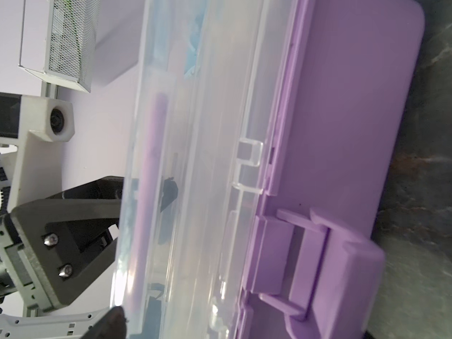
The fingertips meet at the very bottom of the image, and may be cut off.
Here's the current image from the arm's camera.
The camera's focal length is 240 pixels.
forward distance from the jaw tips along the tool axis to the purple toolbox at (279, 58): 3 cm.
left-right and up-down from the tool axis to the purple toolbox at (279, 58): 2 cm to the right / 9 cm up.
